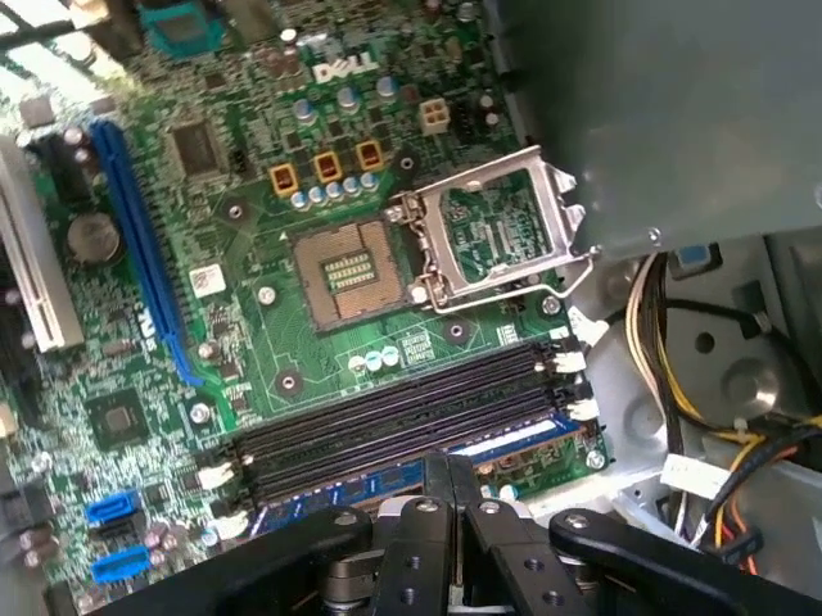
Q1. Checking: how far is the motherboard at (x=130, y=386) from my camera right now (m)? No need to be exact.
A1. That's 0.21 metres.

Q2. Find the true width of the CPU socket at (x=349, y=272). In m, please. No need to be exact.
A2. Something like 0.04 metres.

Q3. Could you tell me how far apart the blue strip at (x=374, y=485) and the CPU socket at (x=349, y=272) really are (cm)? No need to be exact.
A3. The distance is about 9 centimetres.

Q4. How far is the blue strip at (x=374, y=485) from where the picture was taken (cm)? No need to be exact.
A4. 20 centimetres.

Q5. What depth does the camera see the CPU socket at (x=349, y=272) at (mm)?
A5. Looks like 217 millimetres.

